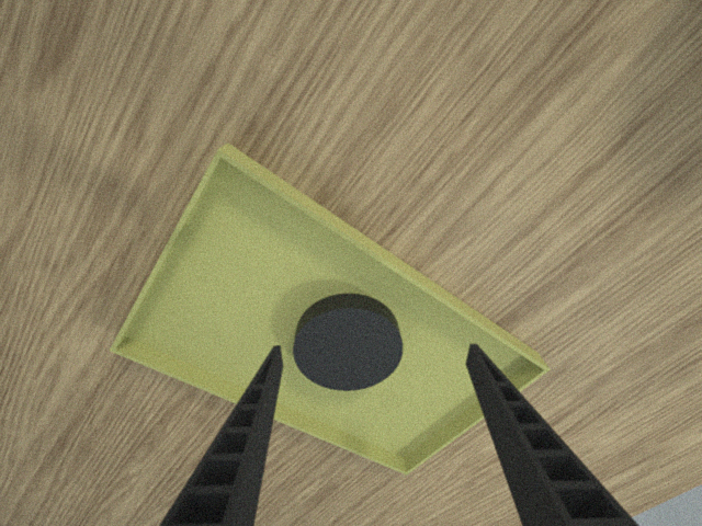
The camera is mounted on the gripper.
Give the depth of the cap at <348, 342> relative to the camera. Tell me briefly. Answer: Relative to the camera, the cap at <348, 342> sits at a depth of 6.8in.
Distance of the tray at <261, 299> from the lens? Tell me briefly. Answer: Seen from the camera, the tray at <261, 299> lies at a depth of 6.9in.
Where along the depth axis is point <520, 296>, counting from the camera? Tell me briefly. Answer: Point <520, 296> sits 7.2in from the camera.
Could you estimate how far point <79, 524> is from the camera? Tell me briefly. Answer: The camera is separated from point <79, 524> by 11.0in.
I'd like to know how much farther point <654, 435> is than point <126, 43> from where the camera is. Tell me briefly. Answer: Behind point <126, 43>, at a greater camera distance, sits point <654, 435>, by 4.9in.
